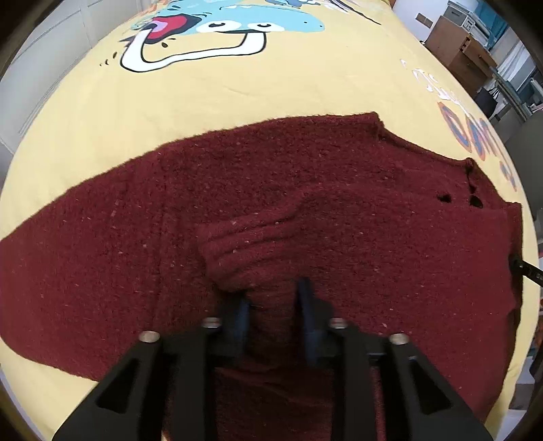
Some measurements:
Can you tell how far the yellow bedsheet at (x=238, y=98) is from the camera, in millimetres? -> 147
the dark red knitted sweater at (x=305, y=190) further than 50 millimetres from cam
Yes or no? -> Yes.
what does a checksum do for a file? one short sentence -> It lets you check whether the file's data has been changed or corrupted.
Please give distance of the dark red knitted sweater at (x=305, y=190) from the yellow bedsheet at (x=238, y=98). Report lengths in millimetres. -> 105
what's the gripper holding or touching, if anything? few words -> a raised fold of fabric
How far is the point at (x=300, y=53) away from the point at (x=110, y=290), in millimetres? -> 294
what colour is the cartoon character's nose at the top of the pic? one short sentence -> The nose is dark red.
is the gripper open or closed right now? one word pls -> Open
